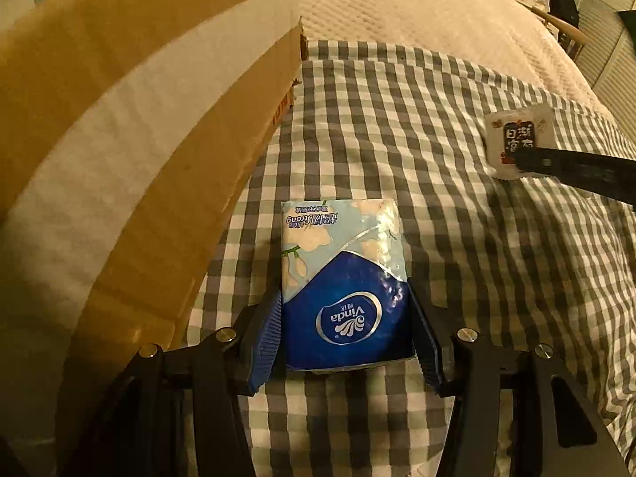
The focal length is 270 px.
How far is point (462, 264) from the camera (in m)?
0.141
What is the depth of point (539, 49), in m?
0.309
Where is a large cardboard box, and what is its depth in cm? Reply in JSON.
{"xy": [146, 82], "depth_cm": 4.8}
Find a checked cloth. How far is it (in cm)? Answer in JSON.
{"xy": [534, 261], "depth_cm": 14.9}
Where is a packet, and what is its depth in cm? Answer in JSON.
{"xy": [344, 279], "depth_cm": 10.1}
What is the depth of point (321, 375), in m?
0.107
